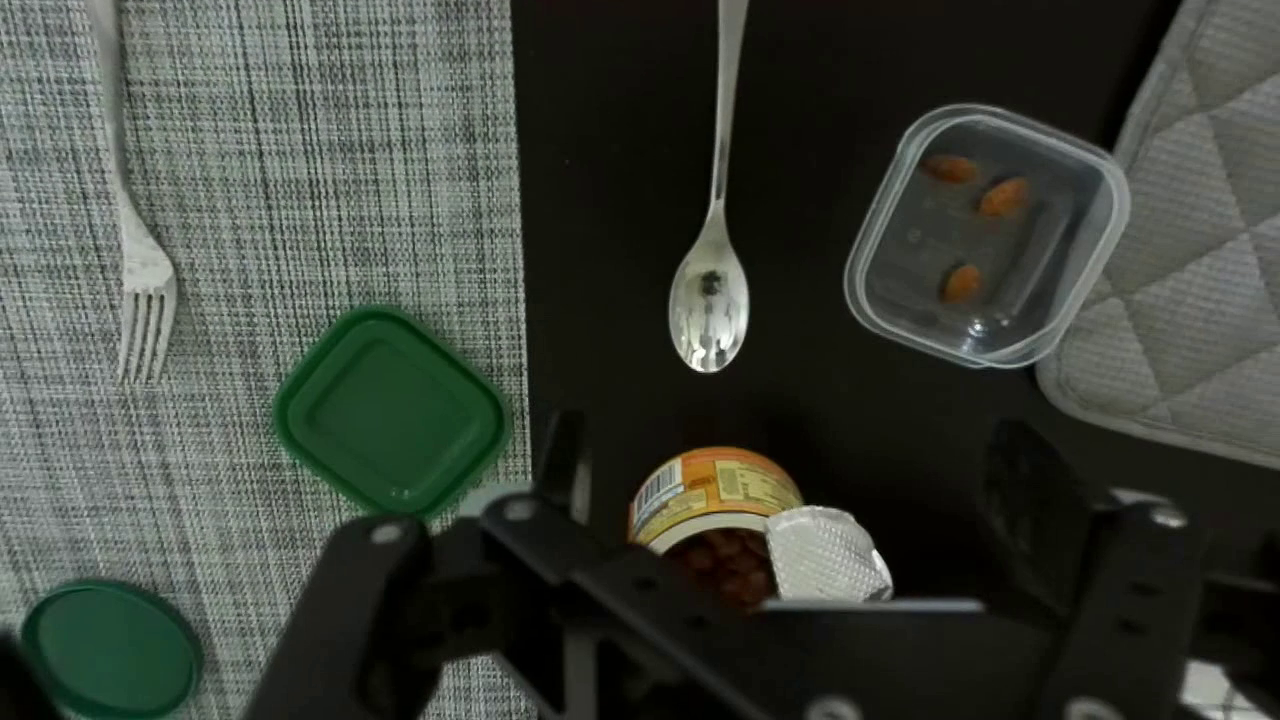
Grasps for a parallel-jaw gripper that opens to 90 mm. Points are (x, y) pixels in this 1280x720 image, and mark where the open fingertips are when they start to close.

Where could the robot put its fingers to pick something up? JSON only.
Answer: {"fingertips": [[633, 299], [777, 334]]}

